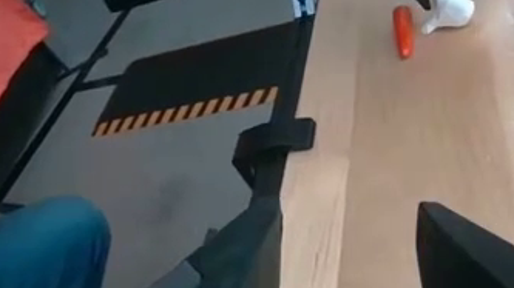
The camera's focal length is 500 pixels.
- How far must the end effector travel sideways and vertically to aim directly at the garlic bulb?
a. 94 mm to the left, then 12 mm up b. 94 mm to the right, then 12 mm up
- b
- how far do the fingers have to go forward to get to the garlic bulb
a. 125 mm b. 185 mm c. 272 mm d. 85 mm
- c
